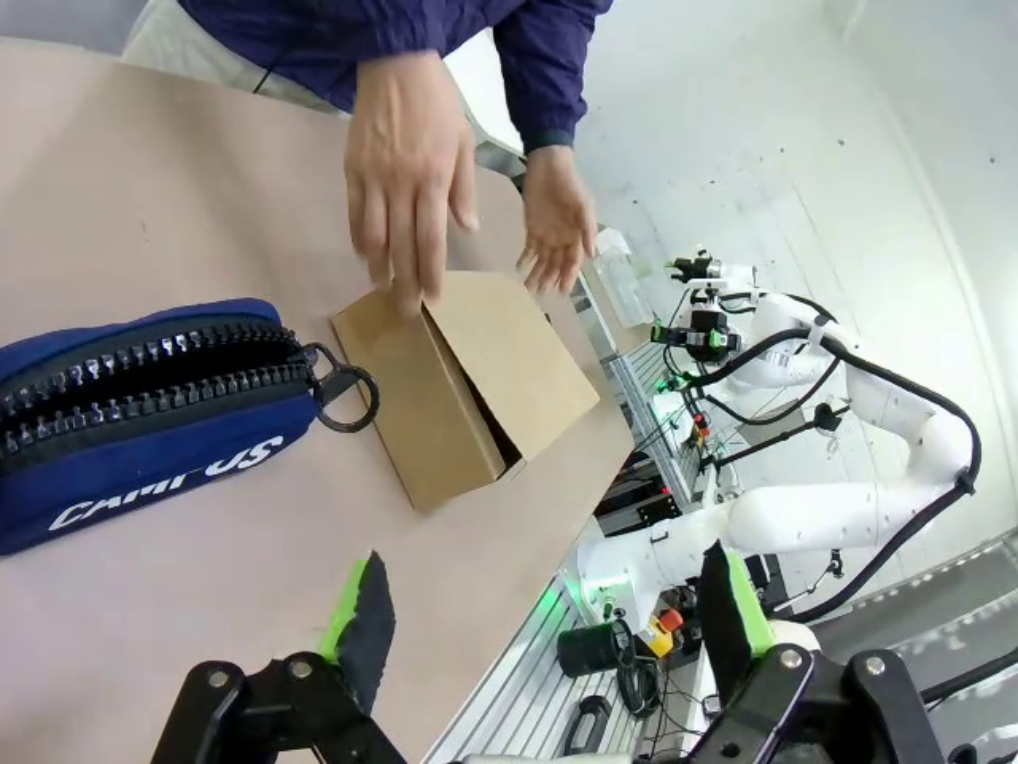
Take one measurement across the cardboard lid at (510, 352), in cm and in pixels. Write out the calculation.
Real size ~ 17.6 cm
Edge pixels: (456, 273), (563, 430)
Size in the image = sqrt((563 - 456)**2 + (430 - 273)**2) = 190 px
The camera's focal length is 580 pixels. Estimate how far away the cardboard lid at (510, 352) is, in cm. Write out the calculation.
Depth = focal length * real size / size in the image = 580 * 17.6 / 190 = 53.7 cm
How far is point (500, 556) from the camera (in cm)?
56.7
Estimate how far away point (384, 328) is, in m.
0.463
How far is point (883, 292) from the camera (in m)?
2.851
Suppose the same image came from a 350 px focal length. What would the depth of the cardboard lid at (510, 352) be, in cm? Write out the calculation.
Depth = focal length * real size / size in the image = 350 * 17.6 / 190 = 32.4 cm
